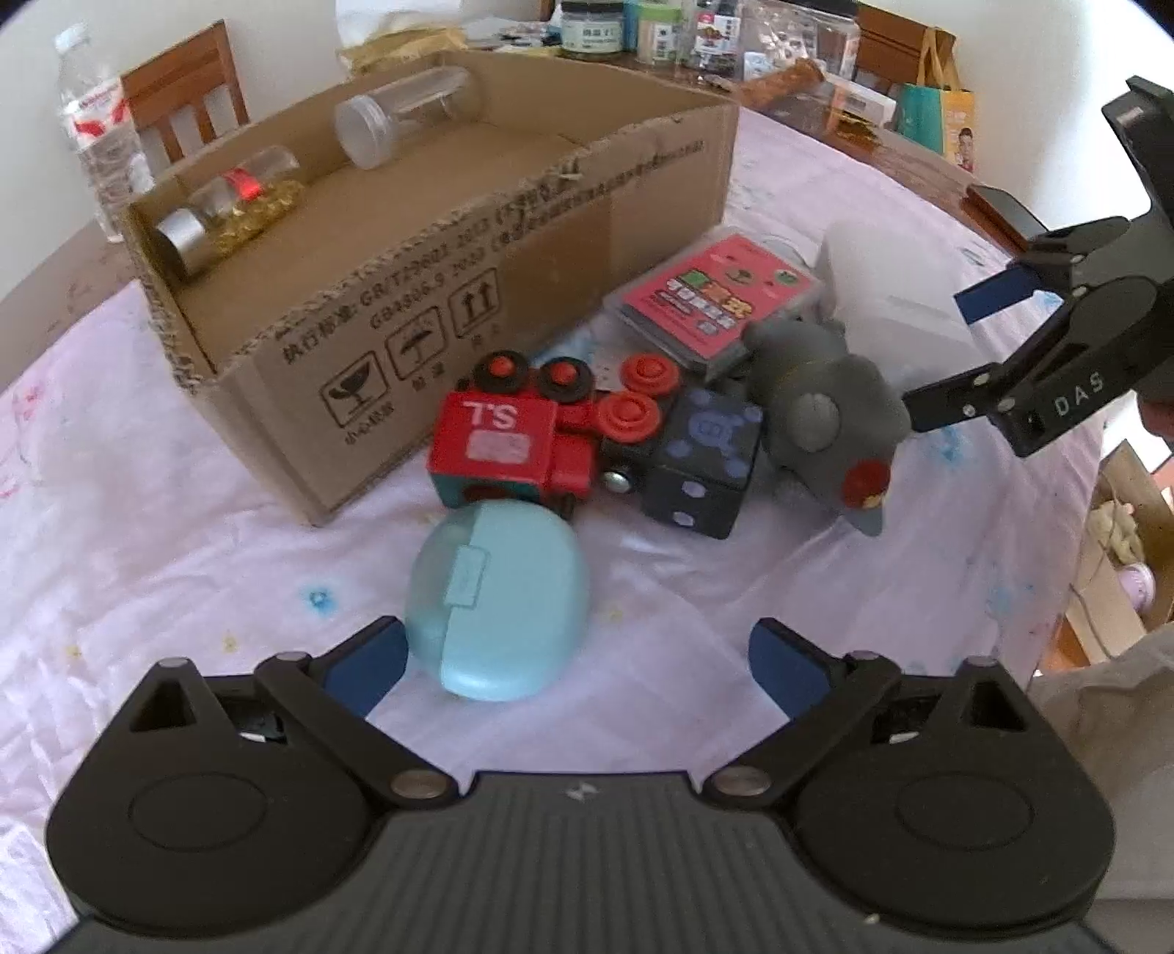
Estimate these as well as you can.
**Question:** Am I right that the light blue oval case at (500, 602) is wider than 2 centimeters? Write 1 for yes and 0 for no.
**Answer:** 1

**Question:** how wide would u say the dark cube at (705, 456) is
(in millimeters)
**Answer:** Looks like 28 millimeters.

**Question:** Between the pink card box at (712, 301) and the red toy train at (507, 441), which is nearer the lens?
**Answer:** The red toy train, by the look of it.

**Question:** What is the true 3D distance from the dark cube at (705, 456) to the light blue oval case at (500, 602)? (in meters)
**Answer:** Straight line: 0.07 meters.

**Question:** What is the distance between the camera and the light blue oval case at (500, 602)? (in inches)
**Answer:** I'd estimate 5 inches.

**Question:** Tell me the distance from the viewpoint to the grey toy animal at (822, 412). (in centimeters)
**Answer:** Looks like 14 centimeters.

